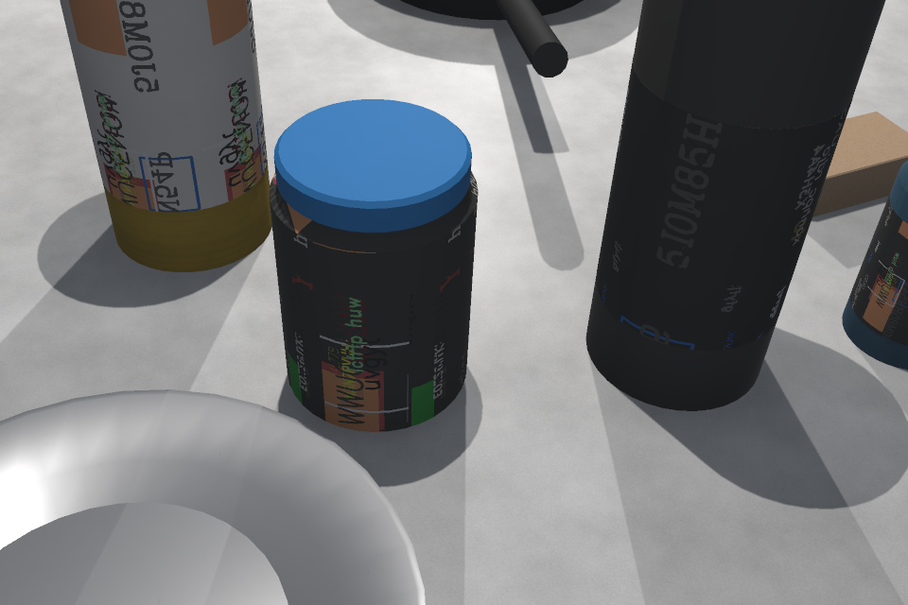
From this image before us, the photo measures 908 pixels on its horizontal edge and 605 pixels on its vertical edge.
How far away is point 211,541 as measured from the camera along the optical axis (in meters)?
0.405

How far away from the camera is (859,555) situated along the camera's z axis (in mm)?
417

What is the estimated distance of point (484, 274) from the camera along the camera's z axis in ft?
1.790

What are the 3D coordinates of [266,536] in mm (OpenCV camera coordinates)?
(-76, 95, 406)

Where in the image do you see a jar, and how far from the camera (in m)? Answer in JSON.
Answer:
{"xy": [375, 261], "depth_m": 0.385}

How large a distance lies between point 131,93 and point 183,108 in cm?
2.4

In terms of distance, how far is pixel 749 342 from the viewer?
45.3 centimetres

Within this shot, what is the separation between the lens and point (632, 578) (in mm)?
404

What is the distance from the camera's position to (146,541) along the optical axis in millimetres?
404

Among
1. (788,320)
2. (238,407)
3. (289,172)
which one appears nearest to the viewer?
(289,172)

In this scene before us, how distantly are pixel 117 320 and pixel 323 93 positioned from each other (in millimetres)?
249

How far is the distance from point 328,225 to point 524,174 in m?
0.261

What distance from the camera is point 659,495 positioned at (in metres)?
0.436

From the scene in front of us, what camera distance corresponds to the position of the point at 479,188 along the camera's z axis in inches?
23.90

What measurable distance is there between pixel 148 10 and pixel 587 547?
0.982ft

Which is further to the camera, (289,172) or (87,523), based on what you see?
(87,523)

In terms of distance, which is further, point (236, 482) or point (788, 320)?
point (788, 320)

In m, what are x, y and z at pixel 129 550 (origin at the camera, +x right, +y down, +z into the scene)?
(-0.130, 0.099, 0.400)
